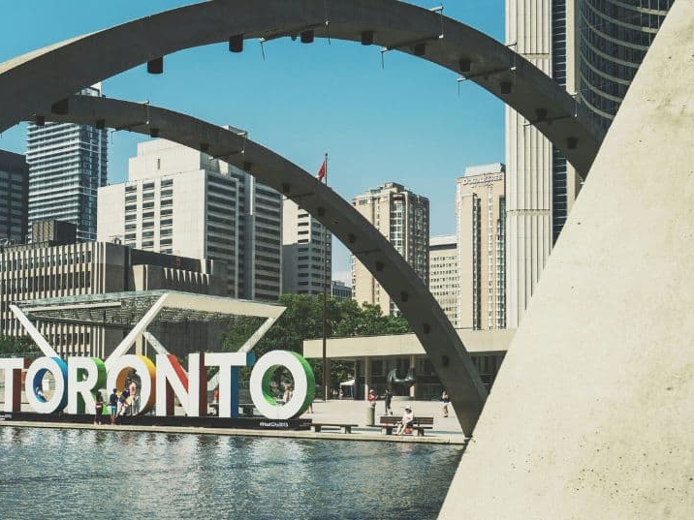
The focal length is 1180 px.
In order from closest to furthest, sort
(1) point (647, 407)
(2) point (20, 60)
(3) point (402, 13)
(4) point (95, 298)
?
1. (1) point (647, 407)
2. (2) point (20, 60)
3. (3) point (402, 13)
4. (4) point (95, 298)

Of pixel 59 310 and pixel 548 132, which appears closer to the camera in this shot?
pixel 548 132

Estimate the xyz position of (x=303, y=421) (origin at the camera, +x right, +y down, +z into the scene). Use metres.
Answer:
(-1.51, 5.61, 40.99)

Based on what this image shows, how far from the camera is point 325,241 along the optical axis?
63.0m

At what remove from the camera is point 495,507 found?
621cm

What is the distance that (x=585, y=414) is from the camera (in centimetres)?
620

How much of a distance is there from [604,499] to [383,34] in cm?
1159

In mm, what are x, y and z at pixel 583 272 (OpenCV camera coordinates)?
(1298, 69, 6648)

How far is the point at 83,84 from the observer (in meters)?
11.3

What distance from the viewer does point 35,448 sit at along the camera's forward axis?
3160 centimetres

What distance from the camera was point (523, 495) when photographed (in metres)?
6.15

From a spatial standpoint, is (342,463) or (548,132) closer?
(548,132)

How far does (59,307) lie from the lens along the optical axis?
192ft

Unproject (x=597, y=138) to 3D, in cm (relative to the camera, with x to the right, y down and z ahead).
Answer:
(467, -227, 2264)

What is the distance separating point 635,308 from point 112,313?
57177 mm

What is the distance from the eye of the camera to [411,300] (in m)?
32.4

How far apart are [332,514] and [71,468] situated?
9896 mm

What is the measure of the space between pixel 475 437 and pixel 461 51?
12767 millimetres

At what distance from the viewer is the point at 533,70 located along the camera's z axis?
2113 cm

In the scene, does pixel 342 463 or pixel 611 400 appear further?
pixel 342 463

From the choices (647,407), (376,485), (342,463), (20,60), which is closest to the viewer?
(647,407)

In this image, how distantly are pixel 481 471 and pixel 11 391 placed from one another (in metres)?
45.8

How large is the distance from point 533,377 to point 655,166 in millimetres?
1387
